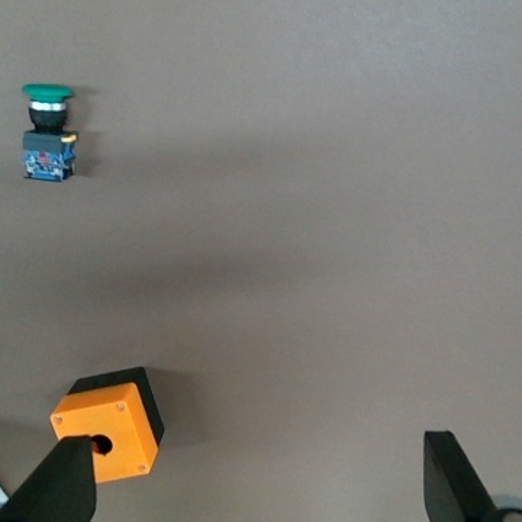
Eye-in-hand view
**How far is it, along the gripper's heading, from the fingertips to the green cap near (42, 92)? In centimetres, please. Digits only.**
30.5

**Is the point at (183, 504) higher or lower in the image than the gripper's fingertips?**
lower

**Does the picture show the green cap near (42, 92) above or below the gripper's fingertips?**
above

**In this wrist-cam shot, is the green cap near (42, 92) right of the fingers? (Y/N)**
N

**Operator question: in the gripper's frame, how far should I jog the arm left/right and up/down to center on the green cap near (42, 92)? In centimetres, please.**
19.0 to the left, 14.3 up

